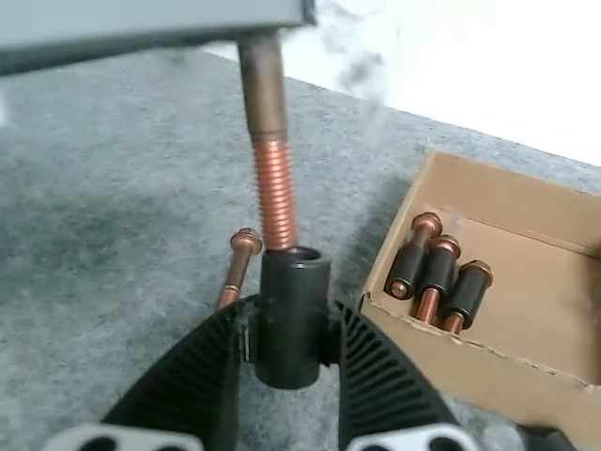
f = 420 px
The longest visible dimension of the black sleeve at (293, 283) is 39mm.
The estimated width of the black sleeve at (293, 283) is 20mm.
The distance of the black sleeve at (293, 283) from the loose bolt at (236, 268) is about 149mm.
